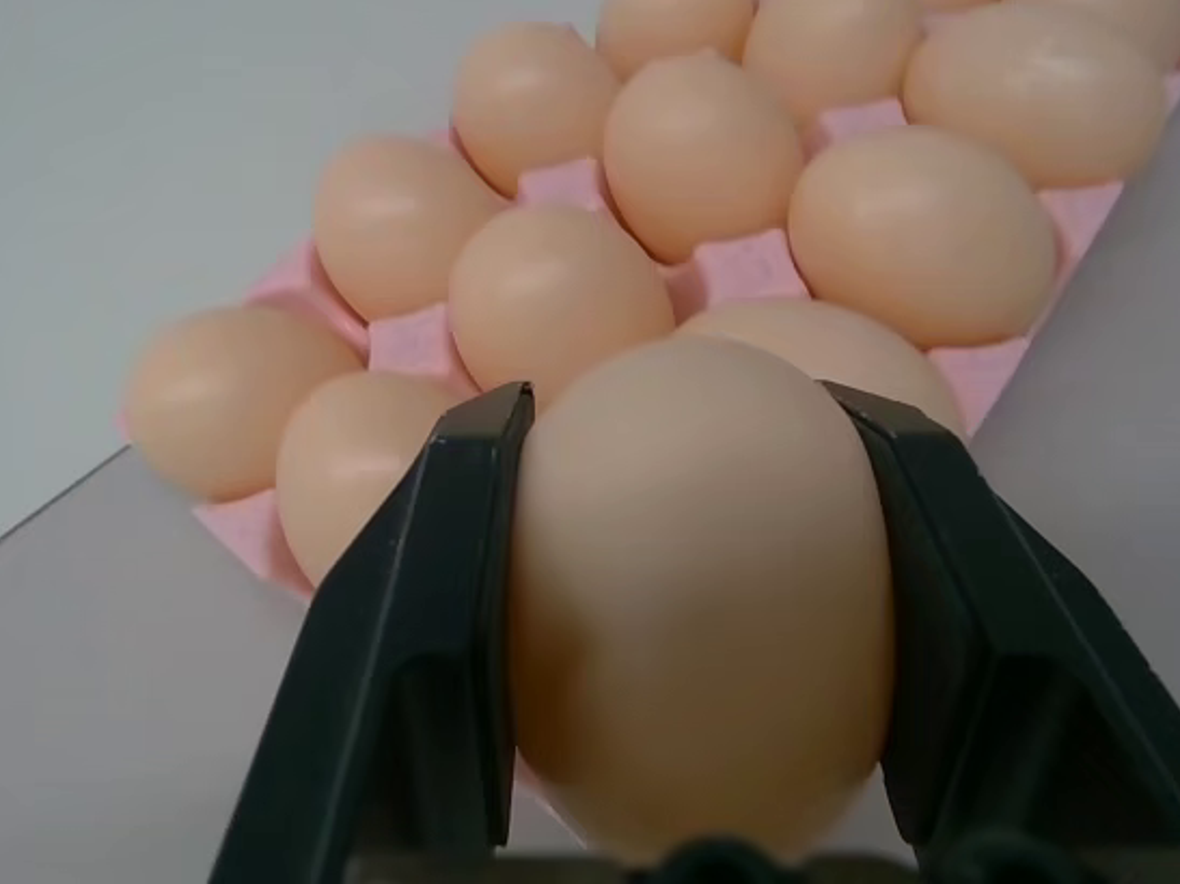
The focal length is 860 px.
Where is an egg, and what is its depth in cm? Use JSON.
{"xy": [214, 387], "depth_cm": 15.1}
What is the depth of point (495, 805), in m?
0.067
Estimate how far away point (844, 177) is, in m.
0.150
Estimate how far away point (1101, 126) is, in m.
0.162
